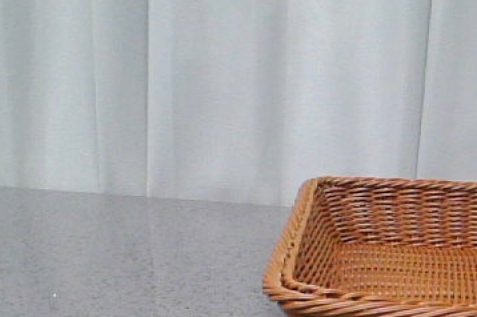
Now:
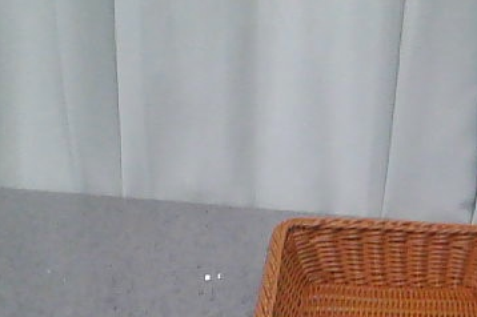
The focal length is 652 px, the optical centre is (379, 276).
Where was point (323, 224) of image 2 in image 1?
[354, 181]
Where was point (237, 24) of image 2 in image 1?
[268, 15]
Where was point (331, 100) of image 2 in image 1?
[359, 91]
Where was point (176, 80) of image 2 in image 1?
[206, 73]
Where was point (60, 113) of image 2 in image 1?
[89, 109]
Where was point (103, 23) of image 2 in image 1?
[137, 15]
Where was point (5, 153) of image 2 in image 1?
[31, 153]
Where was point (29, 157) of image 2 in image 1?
[55, 157]
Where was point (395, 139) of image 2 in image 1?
[425, 128]
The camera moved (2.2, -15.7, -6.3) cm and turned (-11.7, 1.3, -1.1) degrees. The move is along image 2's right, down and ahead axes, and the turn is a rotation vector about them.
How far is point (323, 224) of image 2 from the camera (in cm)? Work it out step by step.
In image 1: (354, 181)
Lens distortion: small
Without the rotation = (354, 181) rotated by (11.7, -1.3, 1.1) degrees = (341, 38)
Shift in y = 38 − 224 = -186 px
Pixels from centre = 38 − 276 = -238 px
Depth = (focal length × move down − pixels from centre × move ahead) ÷ shift = (652 × (-15.7) − (-238) × (-6.3)) ÷ (-186) = (-10236.4 − 1499.4) ÷ (-186) = -11735.8 ÷ (-186) = 63.1 cm
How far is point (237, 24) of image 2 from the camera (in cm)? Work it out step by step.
In image 1: (268, 15)
Lens distortion: small
Without the rotation = (268, 15) rotated by (11.7, -1.3, 1.1) degrees = (246, -160)
Shift in y = -160 − 24 = -184 px
Pixels from centre = -160 − 276 = -436 px
Depth = (focal length × move down − pixels from centre × move ahead) ÷ shift = (652 × (-15.7) − (-436) × (-6.3)) ÷ (-184) = (-10236.4 − 2746.8) ÷ (-184) = -12983.2 ÷ (-184) = 70.6 cm
